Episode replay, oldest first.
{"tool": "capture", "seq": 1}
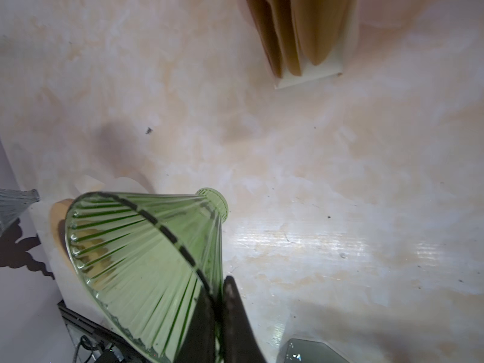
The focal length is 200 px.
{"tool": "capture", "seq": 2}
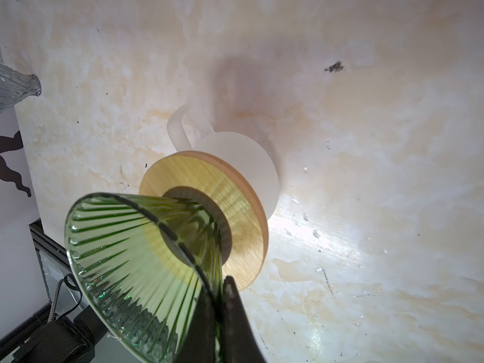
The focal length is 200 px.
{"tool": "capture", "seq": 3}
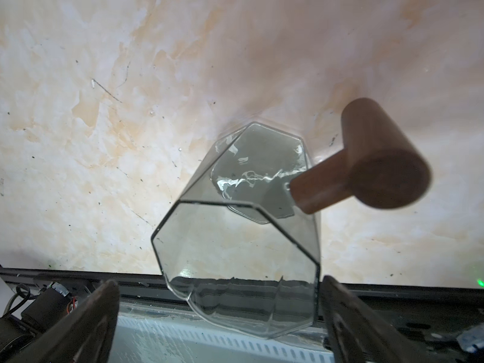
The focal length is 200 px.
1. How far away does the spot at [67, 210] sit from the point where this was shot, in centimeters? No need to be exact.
Roughly 28 centimeters
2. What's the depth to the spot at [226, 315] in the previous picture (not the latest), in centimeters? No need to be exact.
Roughly 7 centimeters
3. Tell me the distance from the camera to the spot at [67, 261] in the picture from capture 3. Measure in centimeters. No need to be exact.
Roughly 34 centimeters
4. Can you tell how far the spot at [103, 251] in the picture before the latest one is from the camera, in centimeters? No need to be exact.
Roughly 11 centimeters
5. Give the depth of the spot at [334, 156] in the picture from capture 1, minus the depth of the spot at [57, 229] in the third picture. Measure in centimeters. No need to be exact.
-12 centimeters
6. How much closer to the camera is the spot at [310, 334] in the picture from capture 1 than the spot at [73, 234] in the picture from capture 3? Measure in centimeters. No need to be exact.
5 centimeters
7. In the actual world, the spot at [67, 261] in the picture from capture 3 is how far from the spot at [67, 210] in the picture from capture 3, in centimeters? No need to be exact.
Roughly 13 centimeters
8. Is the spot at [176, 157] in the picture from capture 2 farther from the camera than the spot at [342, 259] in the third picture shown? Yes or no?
No
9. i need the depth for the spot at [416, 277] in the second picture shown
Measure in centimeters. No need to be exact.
Roughly 20 centimeters
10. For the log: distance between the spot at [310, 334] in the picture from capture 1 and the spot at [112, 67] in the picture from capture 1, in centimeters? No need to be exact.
Roughly 39 centimeters
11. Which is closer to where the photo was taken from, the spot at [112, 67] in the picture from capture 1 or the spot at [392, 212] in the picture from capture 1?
The spot at [392, 212] in the picture from capture 1
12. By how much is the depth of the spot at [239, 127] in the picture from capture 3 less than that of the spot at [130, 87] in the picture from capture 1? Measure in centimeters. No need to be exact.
8 centimeters
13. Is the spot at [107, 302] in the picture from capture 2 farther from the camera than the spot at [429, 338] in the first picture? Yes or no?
No
